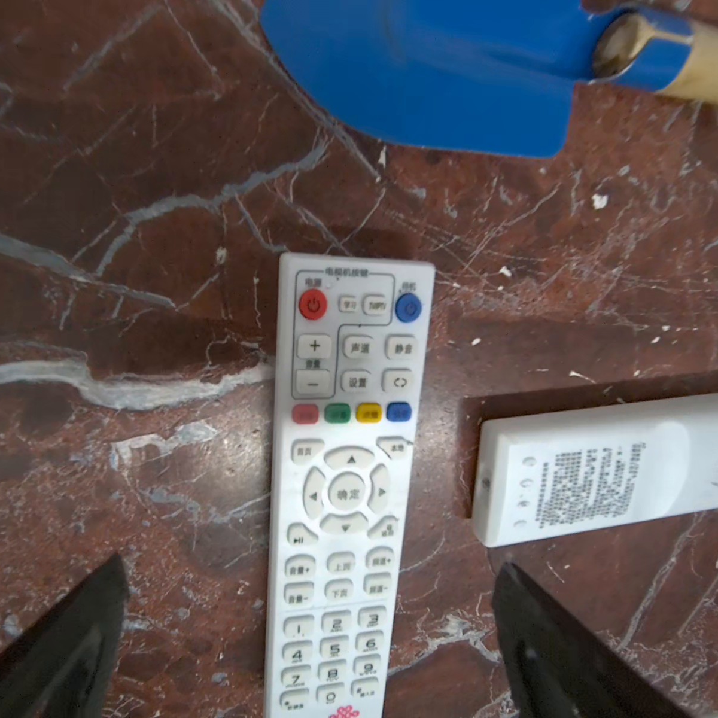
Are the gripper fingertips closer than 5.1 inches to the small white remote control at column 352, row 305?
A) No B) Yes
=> B
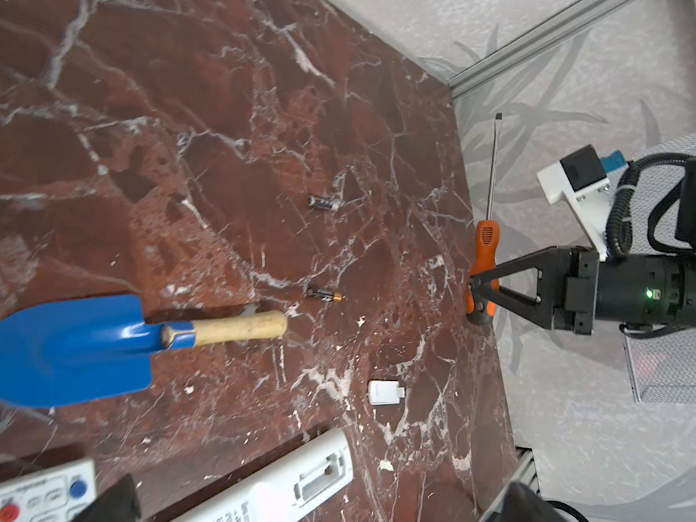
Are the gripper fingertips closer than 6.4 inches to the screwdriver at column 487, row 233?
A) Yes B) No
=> B
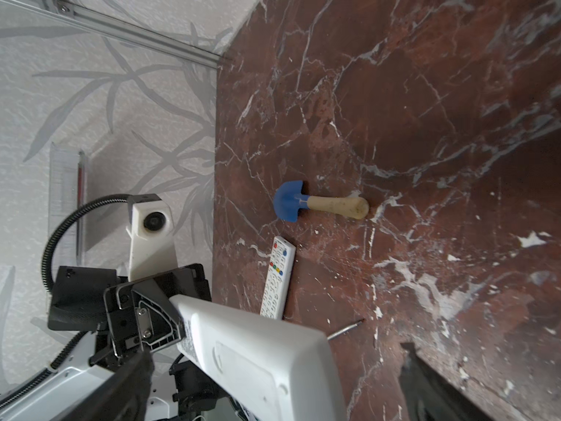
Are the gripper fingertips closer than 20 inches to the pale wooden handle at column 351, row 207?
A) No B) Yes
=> B
